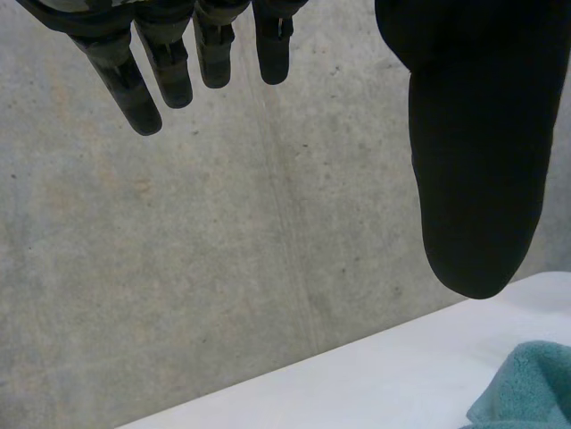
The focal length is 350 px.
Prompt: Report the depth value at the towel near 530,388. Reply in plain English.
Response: It's 0.324 m away.

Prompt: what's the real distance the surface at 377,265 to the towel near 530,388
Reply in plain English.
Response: Estimated: 0.445 m.

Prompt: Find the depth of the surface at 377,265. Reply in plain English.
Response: Estimated at 0.764 m.

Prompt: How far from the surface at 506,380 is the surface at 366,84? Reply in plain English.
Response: approx 0.618 m

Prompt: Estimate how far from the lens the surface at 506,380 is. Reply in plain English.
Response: 0.328 m.

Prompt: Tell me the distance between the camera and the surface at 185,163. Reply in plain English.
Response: I'd estimate 0.657 m.

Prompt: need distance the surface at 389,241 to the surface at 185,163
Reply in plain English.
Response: Just about 0.460 m.

